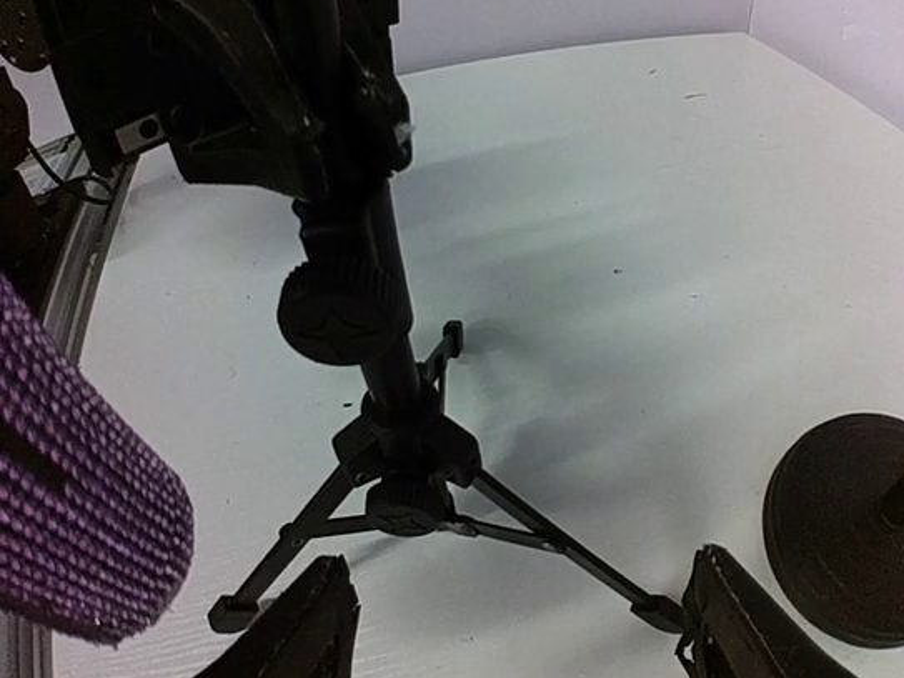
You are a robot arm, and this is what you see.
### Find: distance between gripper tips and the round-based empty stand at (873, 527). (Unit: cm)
roughly 17.8 centimeters

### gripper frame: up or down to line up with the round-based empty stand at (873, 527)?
down

